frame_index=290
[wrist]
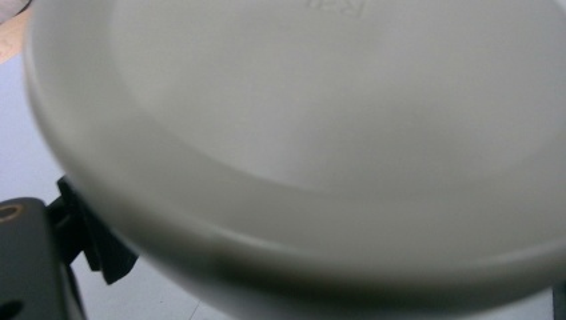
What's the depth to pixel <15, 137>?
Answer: About 0.239 m
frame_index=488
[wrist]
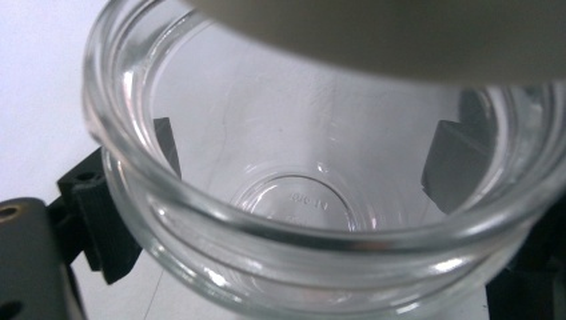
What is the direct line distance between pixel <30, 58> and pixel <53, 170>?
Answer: About 0.124 m
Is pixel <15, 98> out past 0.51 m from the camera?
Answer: No
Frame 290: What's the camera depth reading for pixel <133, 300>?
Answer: About 0.179 m
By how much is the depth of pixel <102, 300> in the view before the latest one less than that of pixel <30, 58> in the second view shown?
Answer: 0.079 m
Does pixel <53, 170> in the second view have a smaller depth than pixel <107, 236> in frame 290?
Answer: No
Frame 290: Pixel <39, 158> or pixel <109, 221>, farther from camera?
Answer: Pixel <39, 158>
